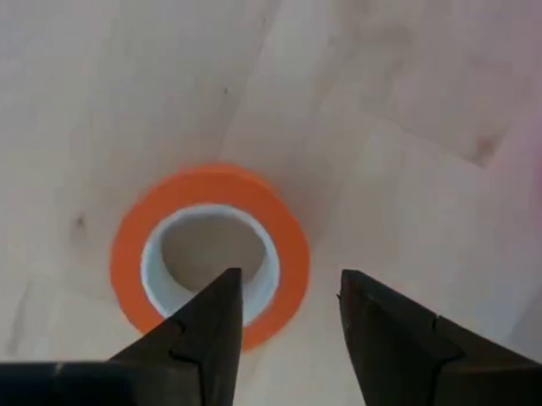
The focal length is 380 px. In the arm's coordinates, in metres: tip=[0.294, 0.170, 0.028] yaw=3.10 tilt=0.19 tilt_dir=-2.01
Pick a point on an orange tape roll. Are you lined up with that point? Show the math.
Orange tape roll: at (139, 250)
Spot straight below the gripper: (282, 267)
Error right in the image ≈ -0.045 m
Error up in the image ≈ 0.006 m
Image right, in the arm's axes = (cos(yaw), sin(yaw)) = (cos(3.10), sin(3.10)) = (-0.999, 0.042)
Image up, in the arm's axes = (-sin(yaw), cos(yaw)) = (-0.042, -0.999)
Move = error right × image right + error up × image up = -0.045 × (-0.999, 0.042) + 0.006 × (-0.042, -0.999) = (0.045, -0.008) m
Target = tip + move = (0.294, 0.170) + (0.045, -0.008) = (0.339, 0.162) m
Length of the move = √(0.045² + (-0.008)²) = 0.046 m
Lined up (within 0.02 m)? 0.046 ≥ 0.02, so no
